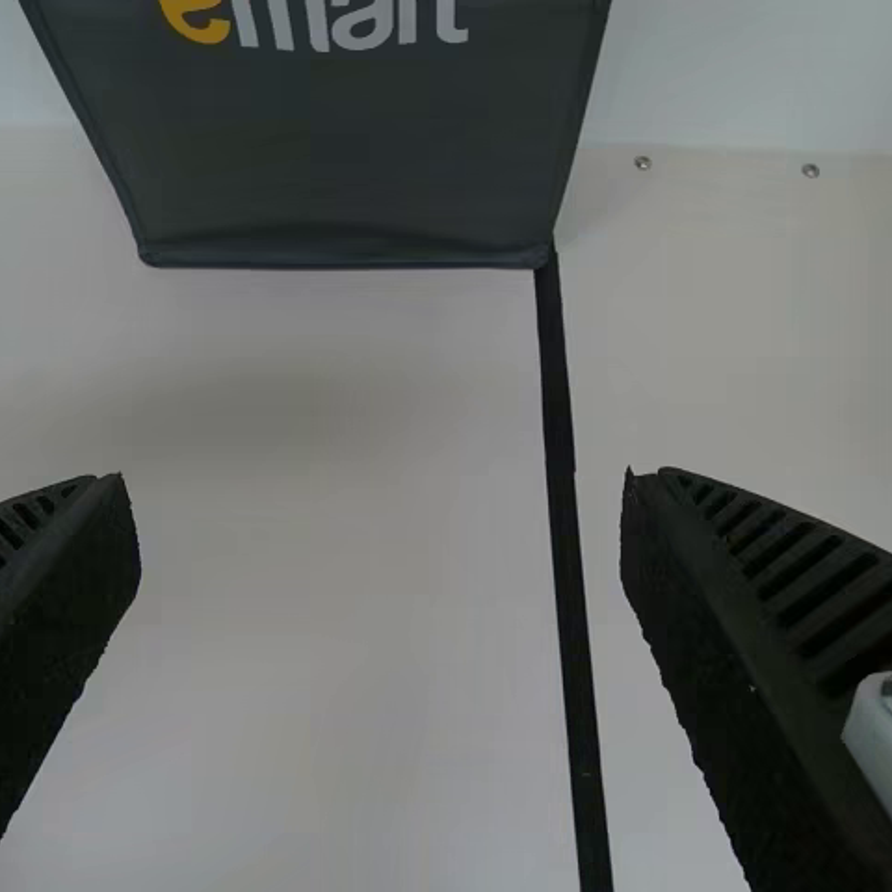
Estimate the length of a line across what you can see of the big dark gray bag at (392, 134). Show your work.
Real span: about 28.8 cm
Endpoints: (88, 134), (578, 134)
Span in pixels = 578 - 88 = 490 px
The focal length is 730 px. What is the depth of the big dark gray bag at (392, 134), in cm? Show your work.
Distance = focal length * real span / span in pixels = 730 * 28.8 / 490 = 42.9 cm
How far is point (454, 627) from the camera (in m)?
0.427
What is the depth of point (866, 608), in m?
0.078
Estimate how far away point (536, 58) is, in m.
0.379
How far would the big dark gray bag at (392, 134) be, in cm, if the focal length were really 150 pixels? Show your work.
Distance = focal length * real span / span in pixels = 150 * 28.8 / 490 = 8.8 cm
